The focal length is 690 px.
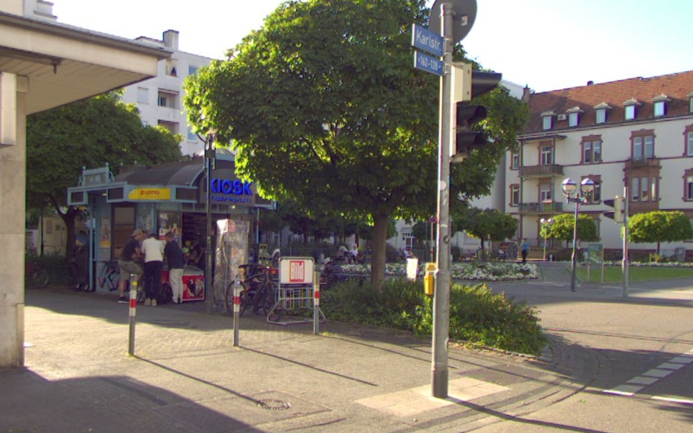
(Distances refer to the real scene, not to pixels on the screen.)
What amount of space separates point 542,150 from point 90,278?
6901cm

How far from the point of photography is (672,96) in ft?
241

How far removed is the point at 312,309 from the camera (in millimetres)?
12594

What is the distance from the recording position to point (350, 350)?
912 cm

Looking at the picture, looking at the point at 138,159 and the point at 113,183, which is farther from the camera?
the point at 138,159

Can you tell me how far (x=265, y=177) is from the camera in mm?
12749

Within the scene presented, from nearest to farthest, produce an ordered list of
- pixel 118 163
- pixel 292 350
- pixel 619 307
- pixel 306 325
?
1. pixel 292 350
2. pixel 306 325
3. pixel 619 307
4. pixel 118 163

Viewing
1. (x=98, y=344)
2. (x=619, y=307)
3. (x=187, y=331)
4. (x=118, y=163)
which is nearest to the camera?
(x=98, y=344)

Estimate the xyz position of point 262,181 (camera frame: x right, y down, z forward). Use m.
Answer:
(-1.57, -0.63, 12.64)

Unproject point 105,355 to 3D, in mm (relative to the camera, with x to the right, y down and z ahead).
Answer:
(-2814, 1559, 7679)

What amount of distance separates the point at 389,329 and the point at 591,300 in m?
11.5

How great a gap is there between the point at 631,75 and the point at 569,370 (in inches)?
3025

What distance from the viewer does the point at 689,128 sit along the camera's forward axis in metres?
71.6

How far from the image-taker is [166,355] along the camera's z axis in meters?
7.95

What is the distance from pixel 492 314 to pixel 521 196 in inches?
2874

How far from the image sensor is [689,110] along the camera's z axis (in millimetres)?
71156

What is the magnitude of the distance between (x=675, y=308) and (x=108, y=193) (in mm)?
14244

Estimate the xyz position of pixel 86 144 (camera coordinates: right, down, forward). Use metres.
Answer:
(-7.36, -1.99, 18.69)

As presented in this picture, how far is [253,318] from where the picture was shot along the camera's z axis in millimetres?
12120

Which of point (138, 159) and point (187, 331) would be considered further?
point (138, 159)

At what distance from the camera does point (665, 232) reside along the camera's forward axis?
6455cm

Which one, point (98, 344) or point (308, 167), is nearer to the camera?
point (98, 344)

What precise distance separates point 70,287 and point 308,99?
1220 cm
